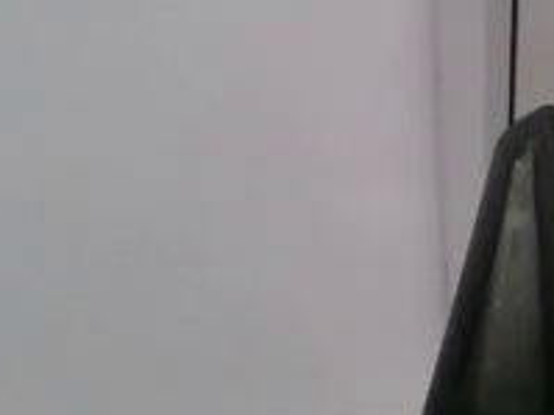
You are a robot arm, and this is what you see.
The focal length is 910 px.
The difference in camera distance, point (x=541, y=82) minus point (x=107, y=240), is -0.506 meters.
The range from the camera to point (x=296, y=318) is 0.908 meters.
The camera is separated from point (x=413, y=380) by 0.967 meters.
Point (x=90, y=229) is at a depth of 0.838 meters.
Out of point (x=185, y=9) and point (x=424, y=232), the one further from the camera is point (x=424, y=232).
